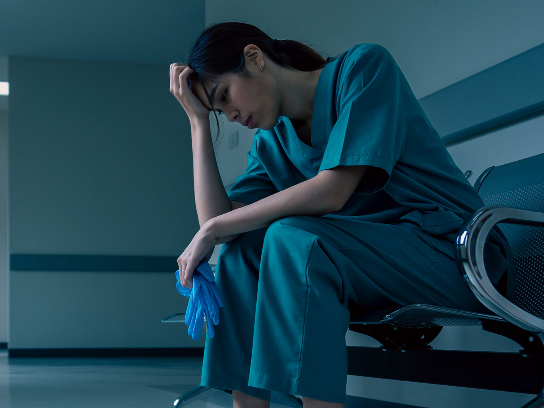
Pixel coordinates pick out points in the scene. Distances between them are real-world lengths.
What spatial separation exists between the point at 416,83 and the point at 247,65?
1.20 meters

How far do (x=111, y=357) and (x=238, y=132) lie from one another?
11.0 ft

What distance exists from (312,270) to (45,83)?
20.2 feet

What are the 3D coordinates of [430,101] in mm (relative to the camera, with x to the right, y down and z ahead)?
(513, -333, 2210)

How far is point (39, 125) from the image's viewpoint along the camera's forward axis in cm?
638

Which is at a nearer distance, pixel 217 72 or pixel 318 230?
pixel 318 230

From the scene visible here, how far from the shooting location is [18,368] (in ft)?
15.4

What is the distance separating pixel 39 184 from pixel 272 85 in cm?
559

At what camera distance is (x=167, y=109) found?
6.86 m

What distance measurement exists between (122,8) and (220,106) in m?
4.56

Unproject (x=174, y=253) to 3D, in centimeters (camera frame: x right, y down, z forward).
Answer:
(-101, 51, 672)

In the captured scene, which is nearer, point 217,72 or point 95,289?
point 217,72

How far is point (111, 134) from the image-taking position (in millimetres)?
6624

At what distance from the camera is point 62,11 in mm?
5456

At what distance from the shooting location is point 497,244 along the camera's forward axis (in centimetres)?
123

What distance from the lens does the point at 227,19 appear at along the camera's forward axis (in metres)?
4.07

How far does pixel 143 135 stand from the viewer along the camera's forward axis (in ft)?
22.1

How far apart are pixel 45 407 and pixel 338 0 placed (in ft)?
6.69

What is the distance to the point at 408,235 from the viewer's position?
1117 millimetres

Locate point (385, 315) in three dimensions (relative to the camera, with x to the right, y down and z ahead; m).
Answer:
(0.18, 0.18, 1.06)

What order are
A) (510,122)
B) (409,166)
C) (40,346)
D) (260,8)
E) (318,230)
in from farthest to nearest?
(40,346) > (260,8) > (510,122) > (409,166) > (318,230)

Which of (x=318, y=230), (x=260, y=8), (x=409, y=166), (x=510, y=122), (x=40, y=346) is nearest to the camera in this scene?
(x=318, y=230)

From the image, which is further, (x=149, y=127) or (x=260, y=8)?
(x=149, y=127)
